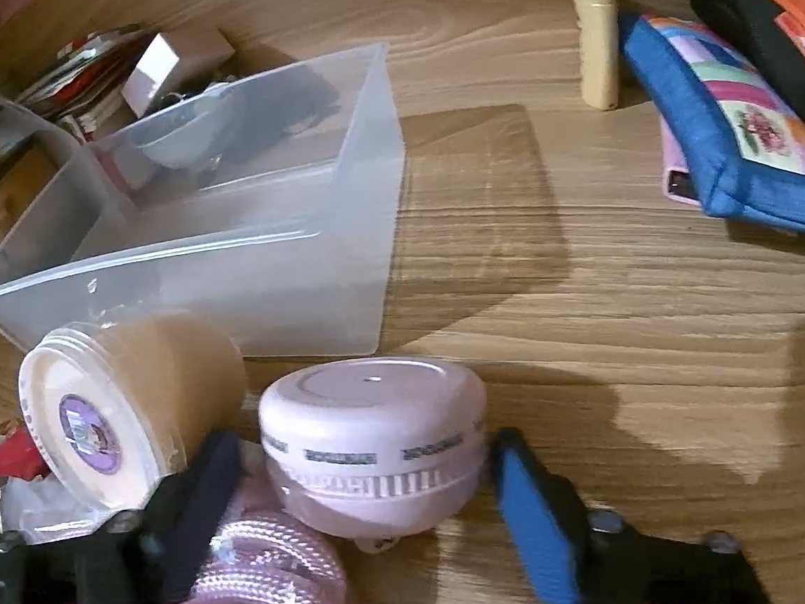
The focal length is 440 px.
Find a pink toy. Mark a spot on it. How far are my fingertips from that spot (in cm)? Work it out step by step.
Where the fingertips would meet: at (365, 447), depth ≈ 12.9 cm
Pink toy: at (375, 447), depth ≈ 9.3 cm
Forward = object depth - fingertip depth = 9.3 - 12.9 = -3.6 cm
Right of the fingertips ≈ 0.2 cm
Down from the fingertips ≈ -1.0 cm
Distance = √(forward² + right² + down²) = √((-3.6)² + 0.2² + (-1.0)²) = 3.7 cm
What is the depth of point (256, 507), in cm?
11.3
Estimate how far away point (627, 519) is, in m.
0.108
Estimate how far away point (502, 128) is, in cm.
24.8
